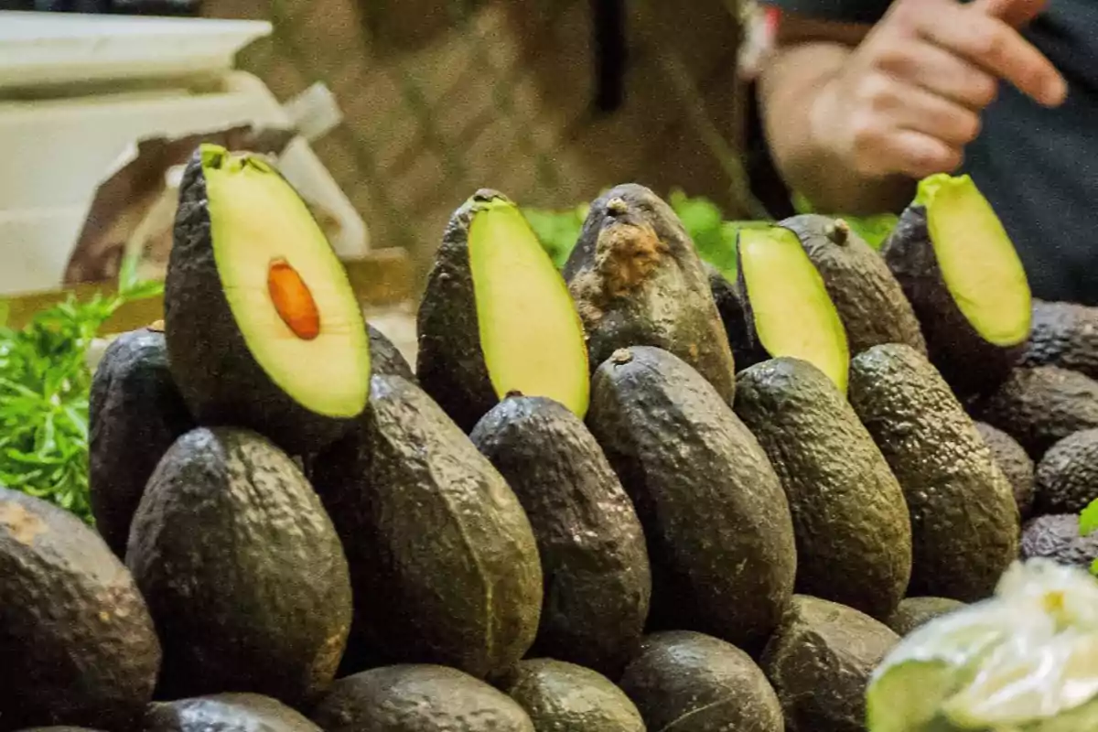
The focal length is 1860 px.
### Would you say the pale green avocado flesh at 286,285 sits under 1300 mm away from the camera? Return a boolean.
true

### Camera-to-avocado at 260,307 range, in mm? Roughly is fine.
613 mm

### camera to the avocado flesh at 523,311 distance pls
(Unit: mm) Roughly is fine.
693 mm

